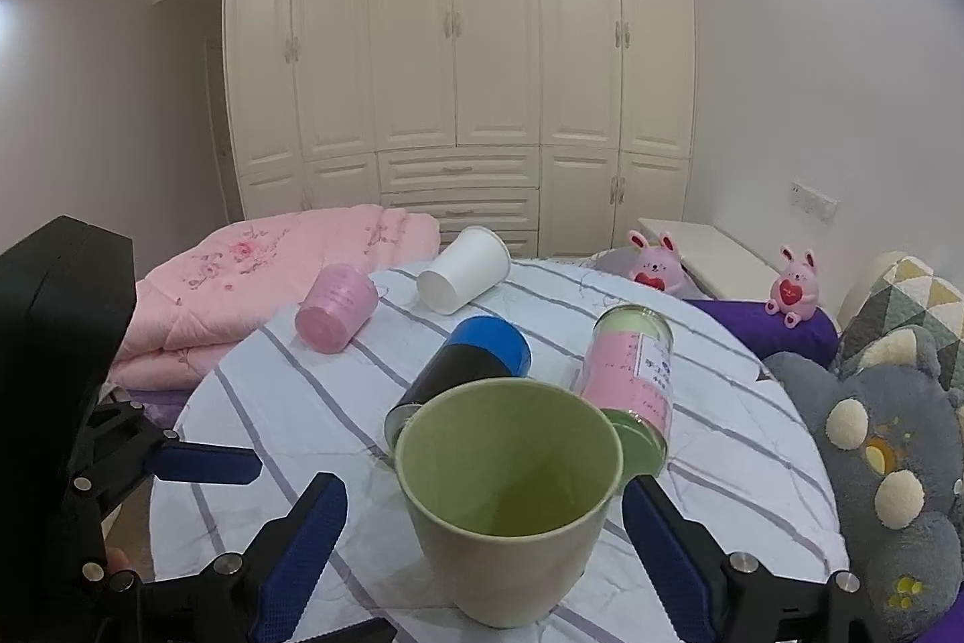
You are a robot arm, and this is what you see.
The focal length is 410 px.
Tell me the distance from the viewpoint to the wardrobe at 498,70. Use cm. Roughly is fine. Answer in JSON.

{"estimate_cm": 151}

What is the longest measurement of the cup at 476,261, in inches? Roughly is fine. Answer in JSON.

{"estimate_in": 4}

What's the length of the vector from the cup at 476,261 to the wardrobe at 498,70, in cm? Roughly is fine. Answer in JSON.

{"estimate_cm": 167}

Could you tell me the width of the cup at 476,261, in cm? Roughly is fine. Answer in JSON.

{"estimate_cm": 6}

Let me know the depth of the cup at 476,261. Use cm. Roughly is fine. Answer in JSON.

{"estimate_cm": 41}

